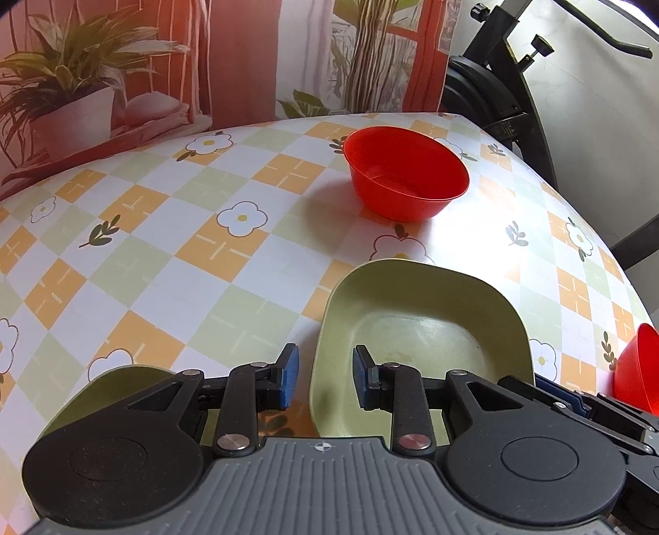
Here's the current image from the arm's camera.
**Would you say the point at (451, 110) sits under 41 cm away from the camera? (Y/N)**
N

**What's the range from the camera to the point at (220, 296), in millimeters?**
approx. 211 mm

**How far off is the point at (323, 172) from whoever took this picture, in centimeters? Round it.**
approx. 31 cm

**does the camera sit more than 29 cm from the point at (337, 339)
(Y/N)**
N

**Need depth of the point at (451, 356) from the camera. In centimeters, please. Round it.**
approx. 19 cm

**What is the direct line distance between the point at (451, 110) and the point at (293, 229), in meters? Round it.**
approx. 0.68 m

